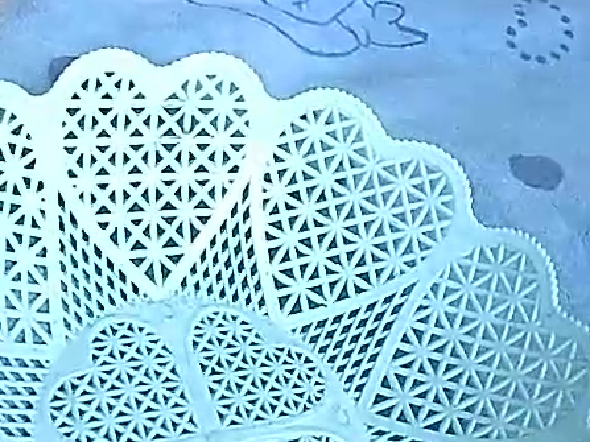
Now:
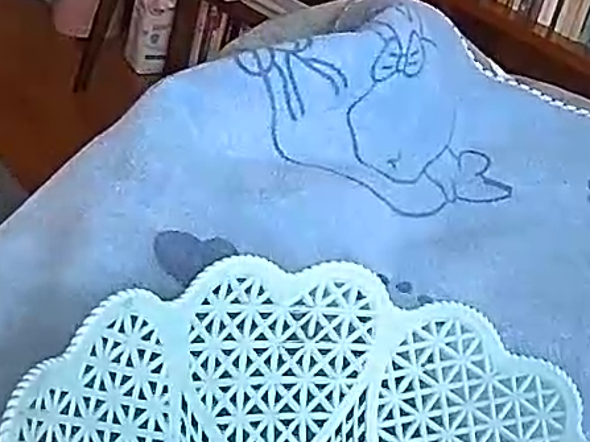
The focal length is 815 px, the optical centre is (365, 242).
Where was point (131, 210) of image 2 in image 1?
[29, 43]
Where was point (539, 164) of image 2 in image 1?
[455, 12]
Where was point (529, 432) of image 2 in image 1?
[419, 219]
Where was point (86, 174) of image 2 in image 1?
out of view
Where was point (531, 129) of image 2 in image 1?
out of view
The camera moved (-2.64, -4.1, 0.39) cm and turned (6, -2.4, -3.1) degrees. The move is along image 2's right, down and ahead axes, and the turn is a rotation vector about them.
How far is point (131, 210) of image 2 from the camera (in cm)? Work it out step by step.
Match in image 1: (29, 43)
Lens distortion: too large to triangulate
Estimated depth ≈ 30.0 cm
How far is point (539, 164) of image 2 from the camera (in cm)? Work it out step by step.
Match in image 1: (455, 12)
Lens distortion: too large to triangulate
Estimated depth ≈ 52.5 cm
